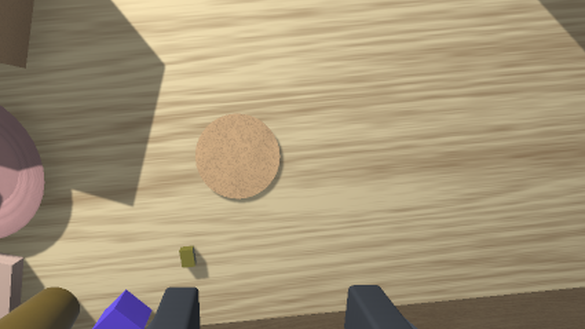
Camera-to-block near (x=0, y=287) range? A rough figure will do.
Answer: 40 cm.
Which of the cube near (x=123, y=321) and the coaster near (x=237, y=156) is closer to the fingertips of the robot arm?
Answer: The coaster.
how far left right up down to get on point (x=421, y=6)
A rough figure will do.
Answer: Right 19 cm, up 16 cm.
